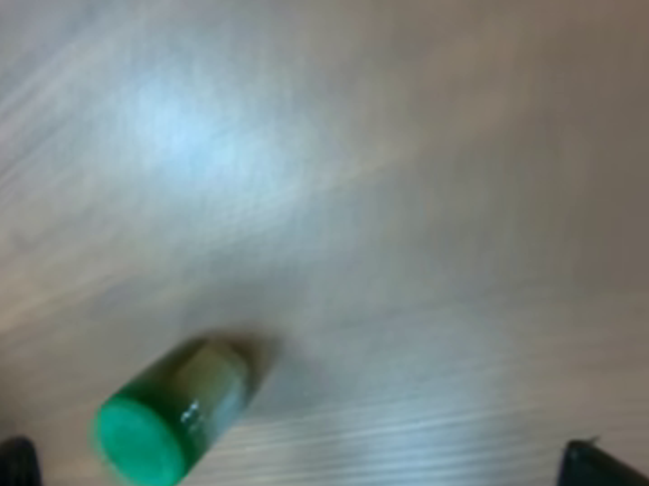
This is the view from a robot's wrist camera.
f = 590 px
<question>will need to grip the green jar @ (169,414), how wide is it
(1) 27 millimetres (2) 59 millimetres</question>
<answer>(2) 59 millimetres</answer>
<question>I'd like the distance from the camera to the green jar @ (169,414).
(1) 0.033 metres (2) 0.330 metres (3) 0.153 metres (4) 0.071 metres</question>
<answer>(2) 0.330 metres</answer>
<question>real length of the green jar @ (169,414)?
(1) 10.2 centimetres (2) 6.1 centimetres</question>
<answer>(1) 10.2 centimetres</answer>
